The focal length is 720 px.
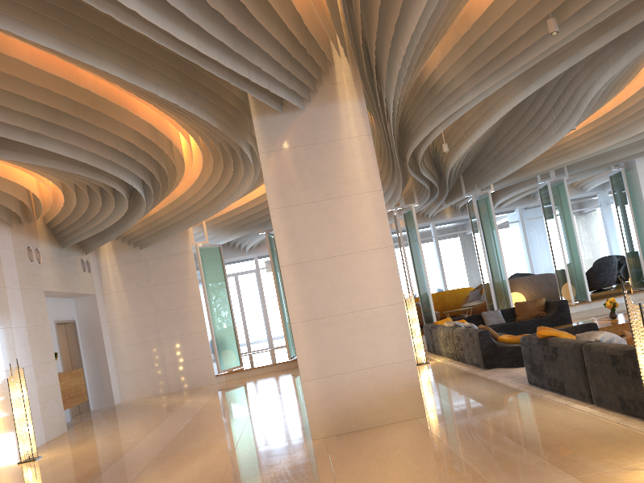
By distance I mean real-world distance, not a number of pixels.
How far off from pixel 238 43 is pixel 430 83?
3.65 m

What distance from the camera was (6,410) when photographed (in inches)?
418

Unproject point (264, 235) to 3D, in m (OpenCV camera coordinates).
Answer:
(-1.59, -0.17, 19.83)

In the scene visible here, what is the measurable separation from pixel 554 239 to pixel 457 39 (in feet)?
38.8

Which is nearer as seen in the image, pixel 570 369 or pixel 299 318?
pixel 570 369

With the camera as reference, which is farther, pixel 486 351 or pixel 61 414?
pixel 61 414

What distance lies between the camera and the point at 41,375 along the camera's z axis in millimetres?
12328

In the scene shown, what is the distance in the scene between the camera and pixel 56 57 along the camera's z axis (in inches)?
266

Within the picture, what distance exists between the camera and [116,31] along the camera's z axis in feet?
18.7

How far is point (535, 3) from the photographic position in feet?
21.8

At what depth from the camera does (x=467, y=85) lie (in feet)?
28.2

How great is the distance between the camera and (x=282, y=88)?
7.27 meters

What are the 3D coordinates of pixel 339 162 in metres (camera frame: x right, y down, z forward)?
(0.19, -0.86, 7.83)

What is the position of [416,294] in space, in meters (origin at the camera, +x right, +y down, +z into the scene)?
(3.34, 1.88, 25.05)

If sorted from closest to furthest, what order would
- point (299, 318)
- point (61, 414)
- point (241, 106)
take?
point (299, 318) < point (241, 106) < point (61, 414)

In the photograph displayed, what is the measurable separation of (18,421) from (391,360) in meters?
5.71

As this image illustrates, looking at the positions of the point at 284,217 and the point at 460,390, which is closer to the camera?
the point at 284,217

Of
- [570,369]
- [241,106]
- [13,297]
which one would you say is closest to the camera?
[570,369]

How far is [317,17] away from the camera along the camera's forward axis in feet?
24.2

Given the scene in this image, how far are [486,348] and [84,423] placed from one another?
26.3 ft

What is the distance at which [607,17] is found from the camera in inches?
259

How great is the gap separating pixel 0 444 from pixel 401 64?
766 cm

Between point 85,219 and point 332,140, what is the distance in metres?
7.04
